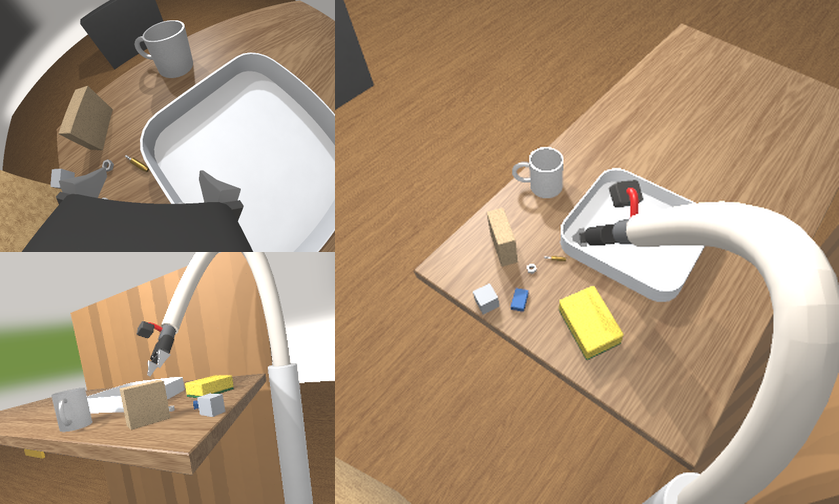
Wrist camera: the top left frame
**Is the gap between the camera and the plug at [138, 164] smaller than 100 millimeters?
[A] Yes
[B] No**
[B]

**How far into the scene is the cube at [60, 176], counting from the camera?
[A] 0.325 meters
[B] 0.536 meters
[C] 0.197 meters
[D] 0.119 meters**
[C]

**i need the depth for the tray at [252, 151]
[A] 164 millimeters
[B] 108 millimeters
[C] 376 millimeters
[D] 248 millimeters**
[A]

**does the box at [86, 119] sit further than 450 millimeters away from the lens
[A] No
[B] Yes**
[A]

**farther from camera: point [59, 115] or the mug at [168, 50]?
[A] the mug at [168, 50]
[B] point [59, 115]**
[B]

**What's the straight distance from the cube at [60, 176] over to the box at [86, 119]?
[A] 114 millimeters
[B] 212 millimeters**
[A]

